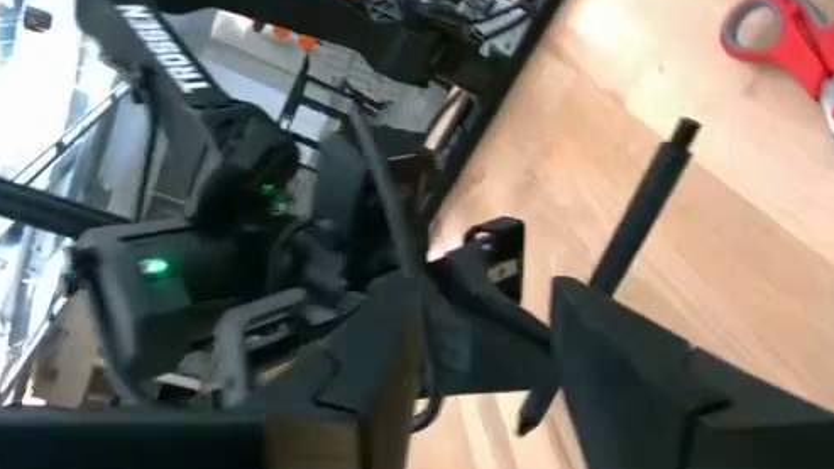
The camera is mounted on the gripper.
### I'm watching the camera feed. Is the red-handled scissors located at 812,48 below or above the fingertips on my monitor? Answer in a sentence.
The red-handled scissors located at 812,48 appears above the fingertips in the 2D image.

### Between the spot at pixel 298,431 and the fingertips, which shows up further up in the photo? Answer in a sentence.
In the photo, the fingertips appear further up.

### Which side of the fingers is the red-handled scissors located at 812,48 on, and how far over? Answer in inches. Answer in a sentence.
Lining my fingers up with the red-handled scissors located at 812,48 takes a sideways move of 7.3 in right.

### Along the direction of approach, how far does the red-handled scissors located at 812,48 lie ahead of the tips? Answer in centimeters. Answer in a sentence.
Looking down the gripper's axis, the fingertips are behind the red-handled scissors located at 812,48 by 19.4 cm.

